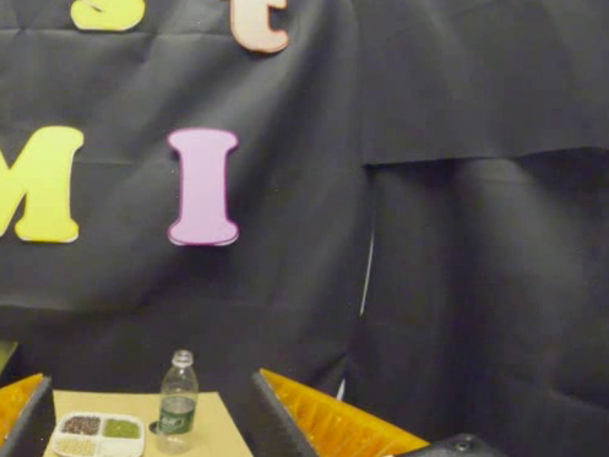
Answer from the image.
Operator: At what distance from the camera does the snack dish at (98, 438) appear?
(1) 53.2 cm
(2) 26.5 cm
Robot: 1
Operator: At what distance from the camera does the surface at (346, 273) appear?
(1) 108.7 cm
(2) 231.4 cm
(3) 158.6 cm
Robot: 1
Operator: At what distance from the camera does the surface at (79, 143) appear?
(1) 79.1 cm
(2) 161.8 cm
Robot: 1
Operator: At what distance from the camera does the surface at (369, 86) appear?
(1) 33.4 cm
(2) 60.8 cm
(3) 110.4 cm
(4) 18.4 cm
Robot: 3
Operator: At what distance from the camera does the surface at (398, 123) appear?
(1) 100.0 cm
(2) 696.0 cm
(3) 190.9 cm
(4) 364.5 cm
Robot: 1
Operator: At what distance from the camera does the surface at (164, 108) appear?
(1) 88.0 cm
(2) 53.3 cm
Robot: 1
